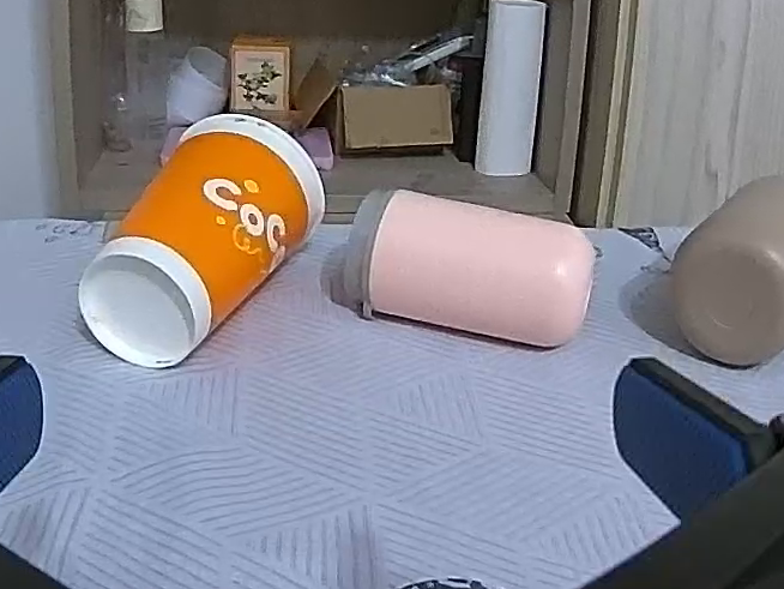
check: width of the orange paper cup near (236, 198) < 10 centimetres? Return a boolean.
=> true
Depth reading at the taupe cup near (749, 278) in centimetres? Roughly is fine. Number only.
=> 38
